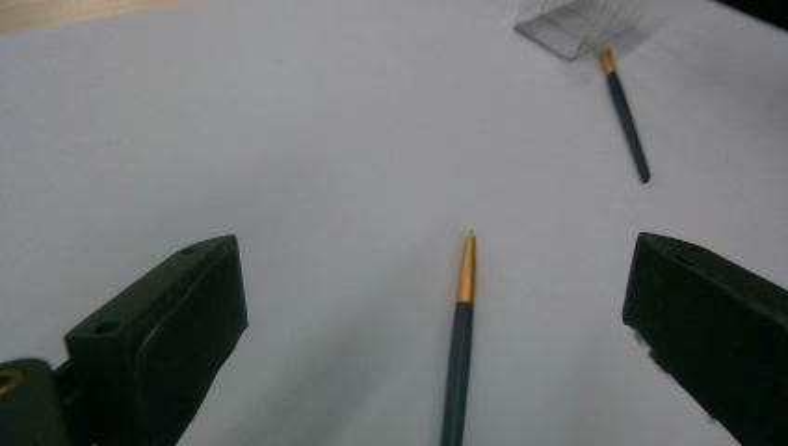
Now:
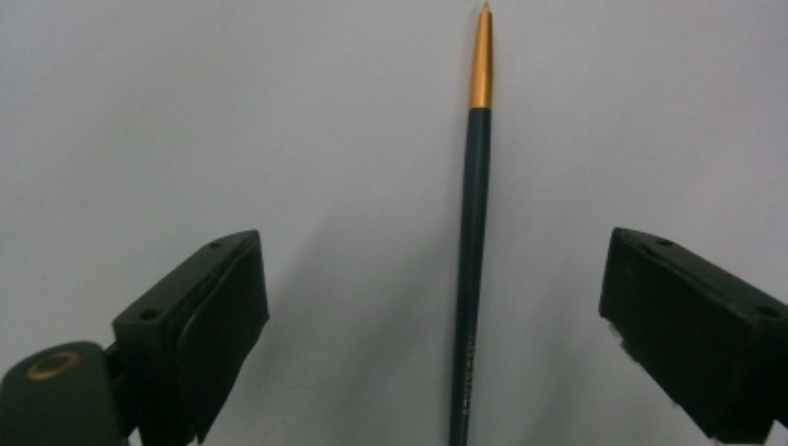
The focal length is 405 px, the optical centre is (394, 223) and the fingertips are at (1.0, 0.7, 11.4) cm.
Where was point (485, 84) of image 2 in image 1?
[470, 286]
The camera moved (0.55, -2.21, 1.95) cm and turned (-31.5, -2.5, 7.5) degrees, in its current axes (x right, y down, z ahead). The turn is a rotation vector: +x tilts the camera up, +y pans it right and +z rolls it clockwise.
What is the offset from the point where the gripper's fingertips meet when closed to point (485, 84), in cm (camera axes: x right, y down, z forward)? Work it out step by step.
In image 1: (470, 286)
Lens distortion: small
With the camera's turn undone = (470, 286) rotated by (31.5, 2.5, -7.5) degrees = (488, 41)
Shift in y = 41 − 84 = -43 px
Pixels from centre = 41 − 223 = -182 px
Depth = (focal length × move down − pixels from centre × move ahead) ÷ shift = (405 × (-2.21) − (-182) × 1.95) ÷ (-43) = (-895.05 − (-354.9)) ÷ (-43) = -540.15 ÷ (-43) = 12.6 cm
Right of the camera = (x − centre x) × depth ÷ focal length = (485 − 394) × 12.6 ÷ 405 = 2.8 cm
Down from the camera = (y − centre y) × depth ÷ focal length = (84 − 223) × 12.6 ÷ 405 = -4.3 cm
From the fingertips = (right, down, depth) − fingertips = (2.8, -4.3, 12.6) − (1.0, 0.7, 11.4) = (1.8, -5.0, 1.2) cm
Between the fingers? no
